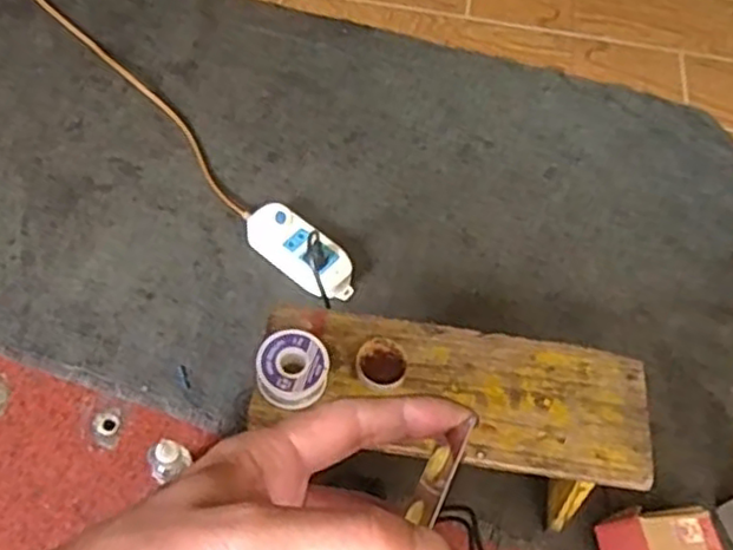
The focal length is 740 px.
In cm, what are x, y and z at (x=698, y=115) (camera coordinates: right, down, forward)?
(45.8, -22.3, 105.6)

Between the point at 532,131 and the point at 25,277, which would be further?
the point at 532,131

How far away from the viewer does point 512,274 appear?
0.88 metres

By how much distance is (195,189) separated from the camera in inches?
35.07

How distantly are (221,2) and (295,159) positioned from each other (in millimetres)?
329

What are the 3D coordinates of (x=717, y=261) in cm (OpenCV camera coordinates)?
(42.0, -1.7, 92.3)

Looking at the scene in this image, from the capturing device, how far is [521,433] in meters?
0.58

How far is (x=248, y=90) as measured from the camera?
999mm

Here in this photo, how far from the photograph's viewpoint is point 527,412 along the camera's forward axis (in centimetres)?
59.0

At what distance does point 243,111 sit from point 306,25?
0.668ft

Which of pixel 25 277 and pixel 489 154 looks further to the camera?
pixel 489 154

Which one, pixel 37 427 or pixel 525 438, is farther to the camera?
pixel 37 427

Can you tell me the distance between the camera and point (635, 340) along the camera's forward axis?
856mm

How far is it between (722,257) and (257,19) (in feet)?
2.33

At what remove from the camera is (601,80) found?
3.499ft

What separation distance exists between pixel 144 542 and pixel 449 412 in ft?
0.38

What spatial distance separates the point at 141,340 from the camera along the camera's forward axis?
781mm

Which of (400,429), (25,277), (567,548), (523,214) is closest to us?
(400,429)

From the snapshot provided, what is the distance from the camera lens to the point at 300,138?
0.96 m

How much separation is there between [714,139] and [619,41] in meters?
0.21

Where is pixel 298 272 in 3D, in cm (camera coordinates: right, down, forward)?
(-7.8, -0.4, 82.6)

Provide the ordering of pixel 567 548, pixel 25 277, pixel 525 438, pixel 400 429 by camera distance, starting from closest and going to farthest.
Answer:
pixel 400 429 < pixel 525 438 < pixel 567 548 < pixel 25 277

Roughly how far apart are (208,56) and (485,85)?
394 millimetres
